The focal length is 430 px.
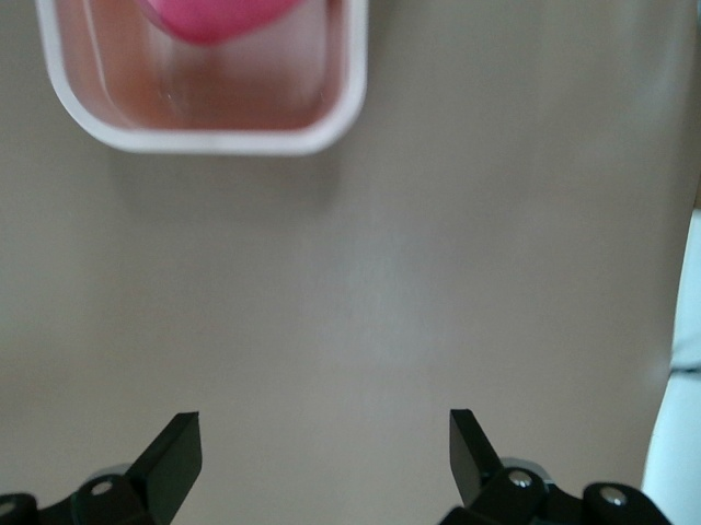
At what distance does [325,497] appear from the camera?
561mm

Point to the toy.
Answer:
[214, 16]

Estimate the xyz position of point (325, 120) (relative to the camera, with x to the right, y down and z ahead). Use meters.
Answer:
(-0.021, -0.110, 0.326)

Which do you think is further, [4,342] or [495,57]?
[4,342]

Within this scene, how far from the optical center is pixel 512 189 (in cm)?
48.8

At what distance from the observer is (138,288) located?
48.8 centimetres

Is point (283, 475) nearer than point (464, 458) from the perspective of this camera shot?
No

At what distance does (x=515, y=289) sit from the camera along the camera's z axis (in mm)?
514

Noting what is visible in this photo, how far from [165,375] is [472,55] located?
51.2cm

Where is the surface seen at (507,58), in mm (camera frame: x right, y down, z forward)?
(168, -224, 457)

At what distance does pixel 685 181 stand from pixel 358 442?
51.0cm

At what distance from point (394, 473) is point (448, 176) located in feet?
1.274

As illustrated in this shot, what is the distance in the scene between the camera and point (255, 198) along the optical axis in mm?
473

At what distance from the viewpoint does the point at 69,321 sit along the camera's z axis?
0.492 meters

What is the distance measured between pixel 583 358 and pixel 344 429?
0.319 metres

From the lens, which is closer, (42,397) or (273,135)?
(273,135)

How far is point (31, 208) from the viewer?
462 millimetres

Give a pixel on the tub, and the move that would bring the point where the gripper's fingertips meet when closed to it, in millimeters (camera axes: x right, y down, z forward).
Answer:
[275,136], offset (-48, -157, 157)

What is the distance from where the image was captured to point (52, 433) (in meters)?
0.521
